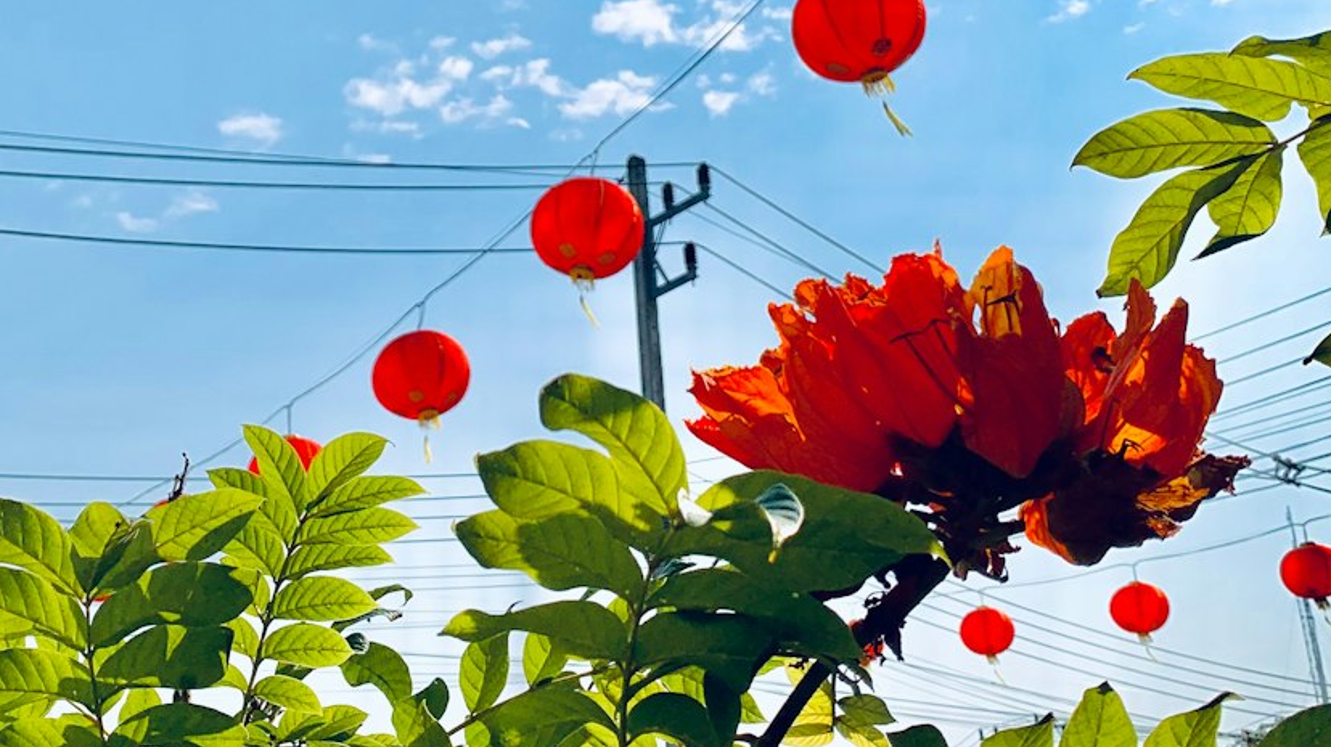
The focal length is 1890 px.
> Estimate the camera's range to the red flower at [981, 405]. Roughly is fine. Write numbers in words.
Six hundred six millimetres.
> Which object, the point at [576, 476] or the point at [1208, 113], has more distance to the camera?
The point at [1208, 113].
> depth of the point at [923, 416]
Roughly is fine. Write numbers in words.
Six hundred nine millimetres.
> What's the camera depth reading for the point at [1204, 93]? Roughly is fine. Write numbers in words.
Six hundred eighty-five millimetres.
